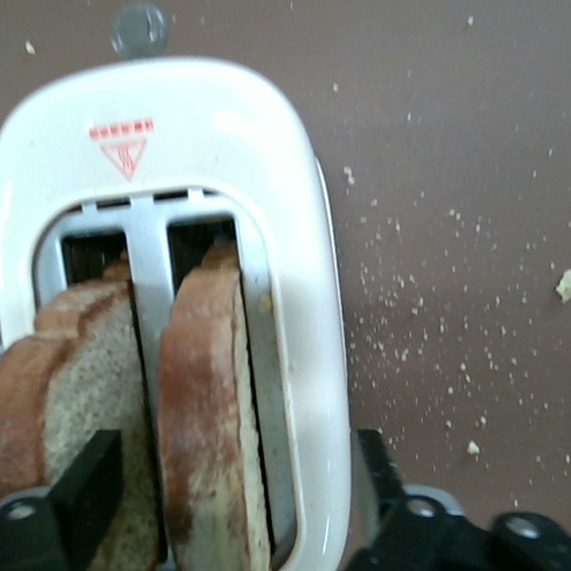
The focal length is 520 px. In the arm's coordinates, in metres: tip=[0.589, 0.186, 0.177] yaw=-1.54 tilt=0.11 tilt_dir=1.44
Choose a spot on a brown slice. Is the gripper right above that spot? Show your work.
Brown slice: pixel (214, 408)
Going straight down, the gripper lands at: (238, 451)
Gap right in the picture ≈ 0.002 m
Gap up in the picture ≈ 0.029 m
Picture right, in the arm's axes = (cos(yaw), sin(yaw)) = (cos(-1.54), sin(-1.54)) = (0.031, -1.000)
Picture up, in the arm's axes = (-sin(yaw), cos(yaw)) = (1.000, 0.031)
Move = gap right × picture right + gap up × picture up = 0.002 × (0.031, -1.000) + 0.029 × (1.000, 0.031) = (0.029, -0.001) m
Goal = tip + move = (0.589, 0.186) + (0.029, -0.001) = (0.618, 0.185) m
Distance to move = √(0.029² + (-0.001)²) = 0.029 m
Lined up (within 0.02 m)? 0.029 ≥ 0.02, so no
